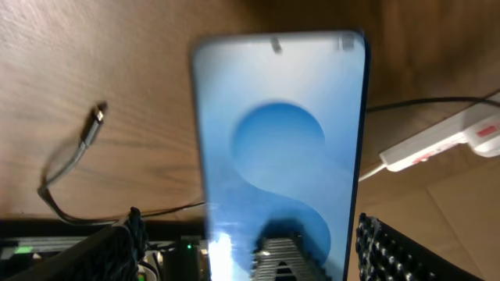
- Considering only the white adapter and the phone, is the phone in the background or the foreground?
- The foreground
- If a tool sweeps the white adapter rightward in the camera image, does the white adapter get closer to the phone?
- No
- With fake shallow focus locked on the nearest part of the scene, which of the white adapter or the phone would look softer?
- The white adapter
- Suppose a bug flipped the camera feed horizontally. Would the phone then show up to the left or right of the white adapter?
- Right
